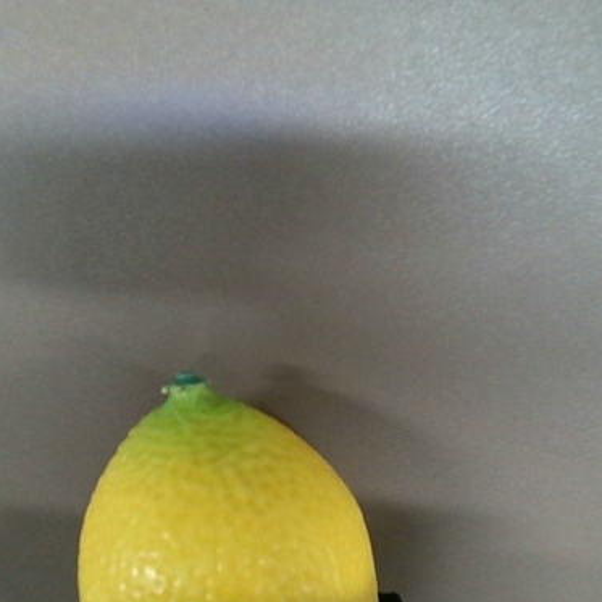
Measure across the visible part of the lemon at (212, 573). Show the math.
Physical size ≈ 5.7 cm
Edge pixels: (78, 573), (373, 573)
Size in pixels = 373 - 78 = 295 px
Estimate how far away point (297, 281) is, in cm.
13.9
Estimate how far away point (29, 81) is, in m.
0.130
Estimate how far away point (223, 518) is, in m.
0.108
